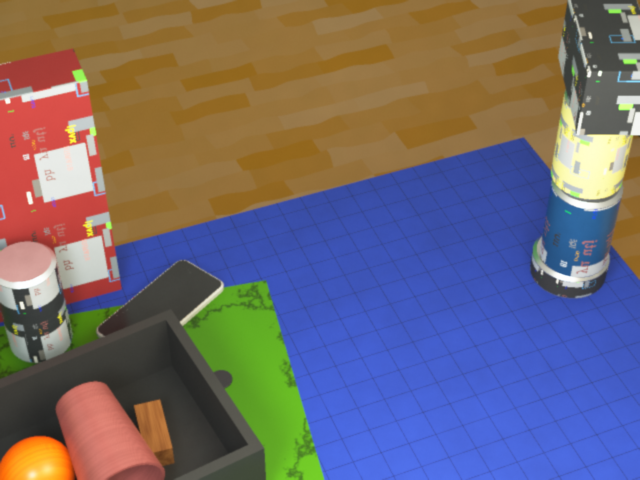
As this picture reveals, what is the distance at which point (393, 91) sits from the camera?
2.93 metres

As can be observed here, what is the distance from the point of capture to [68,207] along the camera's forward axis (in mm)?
1256

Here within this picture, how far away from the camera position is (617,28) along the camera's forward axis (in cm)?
115.5

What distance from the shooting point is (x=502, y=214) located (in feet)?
4.77

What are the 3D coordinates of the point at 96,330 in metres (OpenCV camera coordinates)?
(-0.240, 0.097, 1.312)

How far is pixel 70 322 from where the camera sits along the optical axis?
132.9cm

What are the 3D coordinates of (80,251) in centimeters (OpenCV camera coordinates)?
(-25.6, 1.2, 130.3)

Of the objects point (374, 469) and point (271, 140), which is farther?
point (271, 140)

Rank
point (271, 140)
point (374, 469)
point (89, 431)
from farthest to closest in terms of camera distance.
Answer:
point (271, 140) > point (374, 469) > point (89, 431)

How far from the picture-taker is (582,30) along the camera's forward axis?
3.782 ft

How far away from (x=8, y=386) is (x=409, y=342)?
41.9 cm

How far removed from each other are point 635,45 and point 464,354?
0.37 metres

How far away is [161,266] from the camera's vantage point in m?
1.39

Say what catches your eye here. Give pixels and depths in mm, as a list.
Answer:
- block [155,430]: 1191 mm
- phone [167,293]: 1348 mm

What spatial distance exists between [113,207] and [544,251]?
1.48m

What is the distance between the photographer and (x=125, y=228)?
8.495 feet

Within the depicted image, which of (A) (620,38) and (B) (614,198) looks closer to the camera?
(A) (620,38)

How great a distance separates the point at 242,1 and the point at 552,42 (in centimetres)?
81.1
